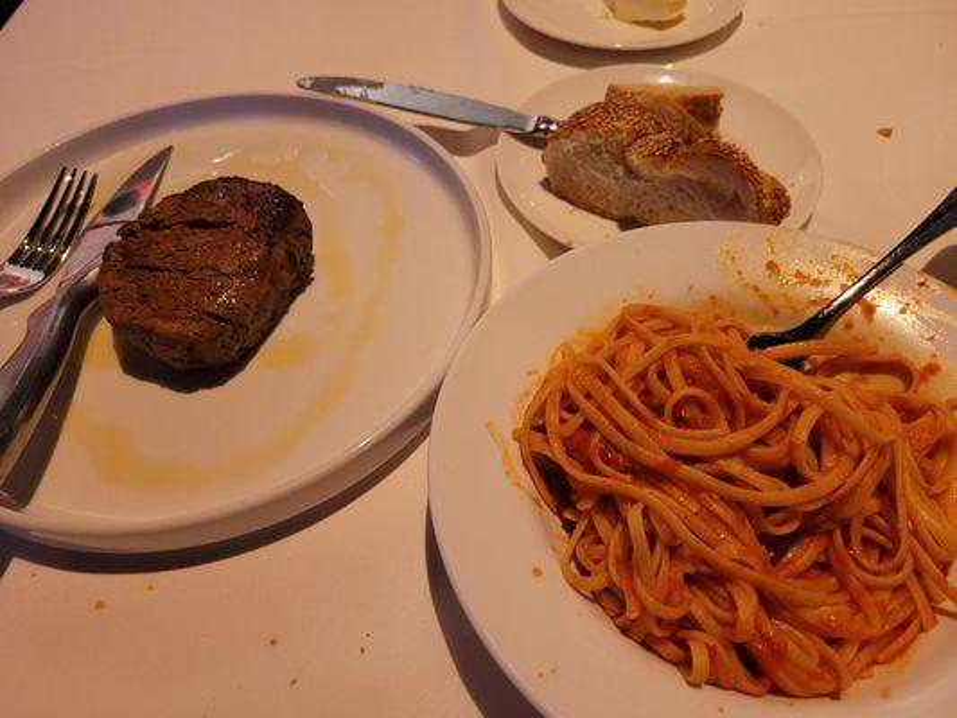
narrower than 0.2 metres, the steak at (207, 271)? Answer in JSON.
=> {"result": true}
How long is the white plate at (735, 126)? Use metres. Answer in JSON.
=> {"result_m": 0.156}
